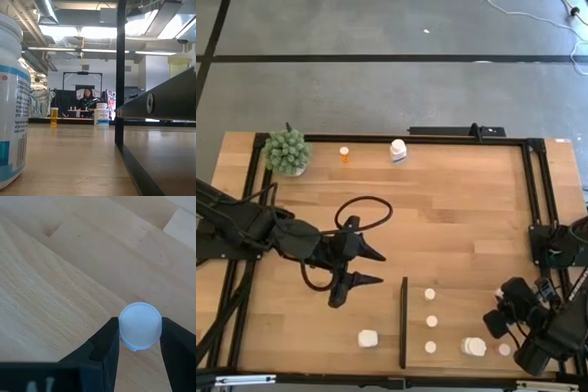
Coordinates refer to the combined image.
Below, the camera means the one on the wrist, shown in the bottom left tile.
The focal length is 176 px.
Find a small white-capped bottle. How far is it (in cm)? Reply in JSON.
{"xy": [139, 325], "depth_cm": 9.9}
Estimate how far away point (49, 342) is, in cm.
14.7
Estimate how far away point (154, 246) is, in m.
0.223
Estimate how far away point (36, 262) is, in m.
0.167
